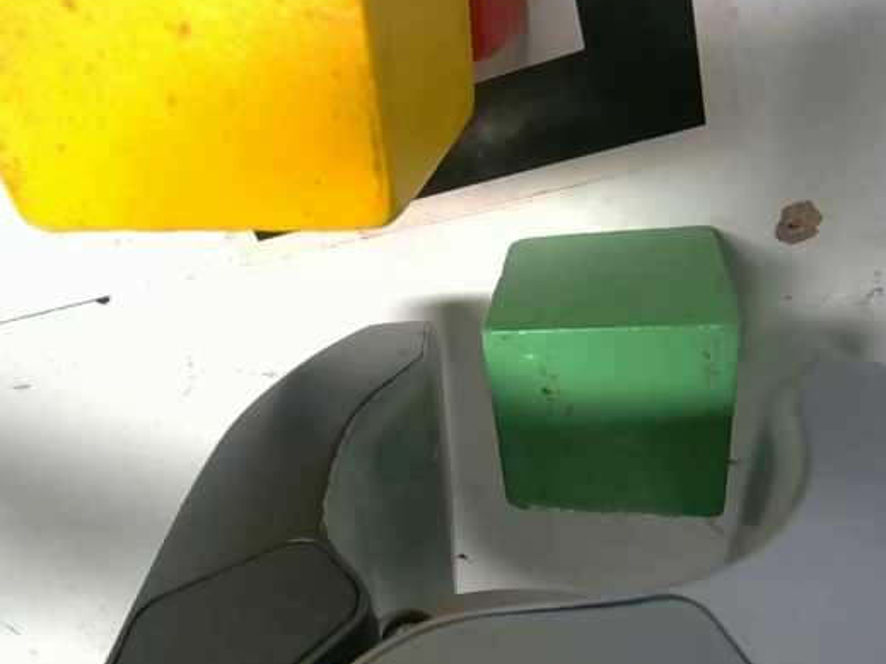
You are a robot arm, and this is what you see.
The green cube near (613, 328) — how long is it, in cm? 5.4
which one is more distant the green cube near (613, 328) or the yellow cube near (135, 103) green cube
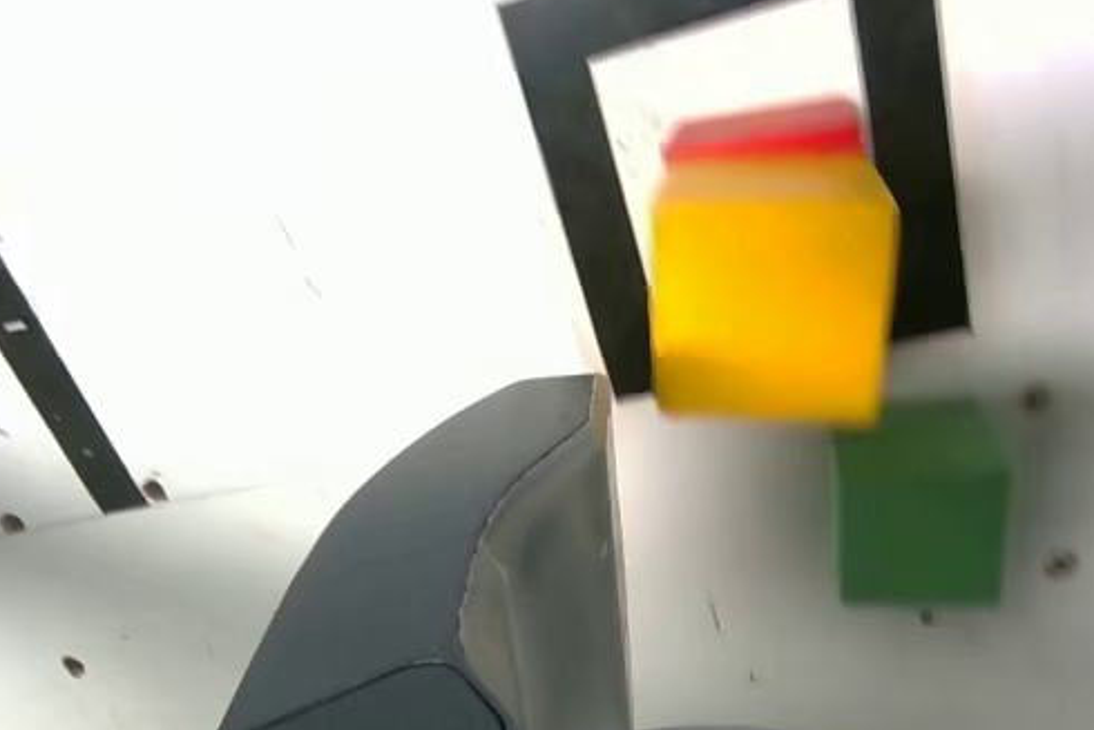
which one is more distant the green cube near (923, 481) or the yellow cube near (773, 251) green cube
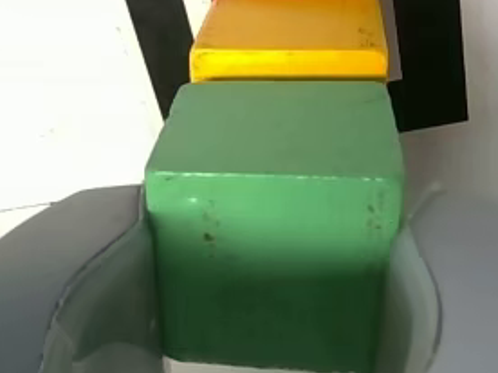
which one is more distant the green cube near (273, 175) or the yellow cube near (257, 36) yellow cube
